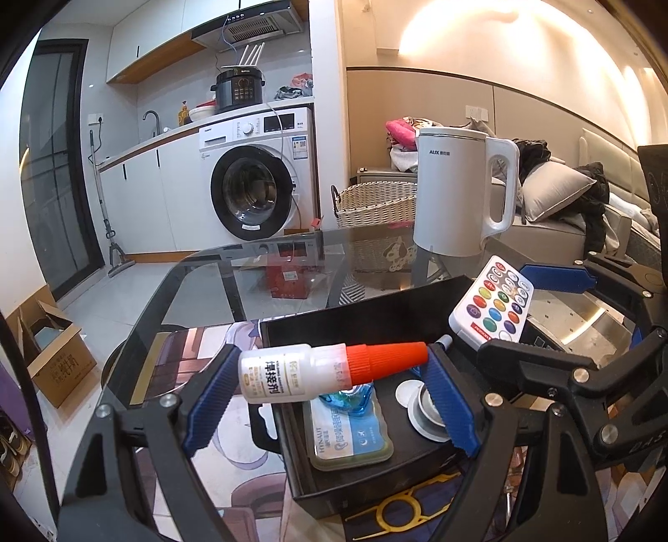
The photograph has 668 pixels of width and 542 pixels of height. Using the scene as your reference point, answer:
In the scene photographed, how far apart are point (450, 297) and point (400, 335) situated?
0.056m

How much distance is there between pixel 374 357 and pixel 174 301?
40.0 cm

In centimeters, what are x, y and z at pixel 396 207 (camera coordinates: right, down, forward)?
(23.0, -25.3, 88.9)

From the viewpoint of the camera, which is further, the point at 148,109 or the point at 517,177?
the point at 148,109

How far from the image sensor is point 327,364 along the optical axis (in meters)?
0.100

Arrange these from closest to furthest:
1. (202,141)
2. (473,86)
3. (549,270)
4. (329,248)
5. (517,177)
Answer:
(549,270) < (517,177) < (329,248) < (202,141) < (473,86)

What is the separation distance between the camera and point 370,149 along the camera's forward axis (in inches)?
60.33

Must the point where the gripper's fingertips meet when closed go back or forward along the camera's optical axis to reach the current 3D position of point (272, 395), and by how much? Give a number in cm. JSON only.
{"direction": "back", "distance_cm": 3.4}

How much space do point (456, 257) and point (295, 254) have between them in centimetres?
30.5

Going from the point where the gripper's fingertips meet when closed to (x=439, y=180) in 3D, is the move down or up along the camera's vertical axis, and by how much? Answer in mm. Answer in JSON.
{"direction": "up", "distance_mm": 196}

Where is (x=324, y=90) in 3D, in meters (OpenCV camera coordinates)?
(-0.041, -0.870, 0.961)

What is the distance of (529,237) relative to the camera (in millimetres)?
902

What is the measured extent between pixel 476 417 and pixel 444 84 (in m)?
1.905

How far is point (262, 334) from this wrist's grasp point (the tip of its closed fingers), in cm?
5.1

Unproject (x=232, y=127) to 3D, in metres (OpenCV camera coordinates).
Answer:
(-0.492, -0.738, 1.036)

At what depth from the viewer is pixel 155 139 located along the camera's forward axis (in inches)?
45.35

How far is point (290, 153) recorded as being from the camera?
1.081 meters

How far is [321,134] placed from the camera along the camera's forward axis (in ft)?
3.490

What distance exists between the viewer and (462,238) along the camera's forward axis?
0.406m

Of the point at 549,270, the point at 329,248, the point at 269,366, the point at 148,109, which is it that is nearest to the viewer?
the point at 269,366

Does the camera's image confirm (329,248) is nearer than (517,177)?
No

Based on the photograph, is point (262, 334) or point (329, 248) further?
point (329, 248)

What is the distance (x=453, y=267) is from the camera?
1.274 feet

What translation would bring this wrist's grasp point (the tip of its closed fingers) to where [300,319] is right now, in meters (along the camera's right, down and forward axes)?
(-0.022, -0.006, 0.042)

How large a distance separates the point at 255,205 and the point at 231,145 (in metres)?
0.357

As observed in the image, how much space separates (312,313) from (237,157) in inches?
45.18

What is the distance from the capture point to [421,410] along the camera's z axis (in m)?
0.155
